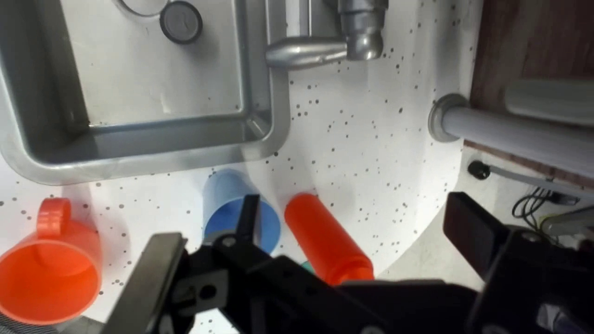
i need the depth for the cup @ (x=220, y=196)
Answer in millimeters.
Its depth is about 216 millimeters.
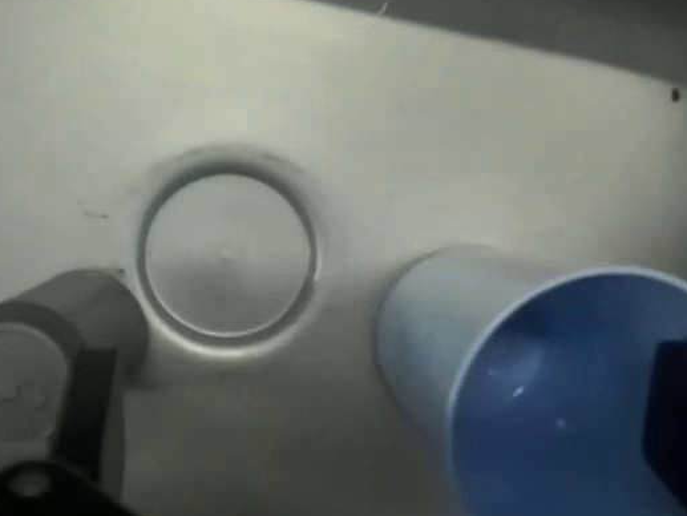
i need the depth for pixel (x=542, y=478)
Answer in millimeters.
Its depth is about 192 millimeters.
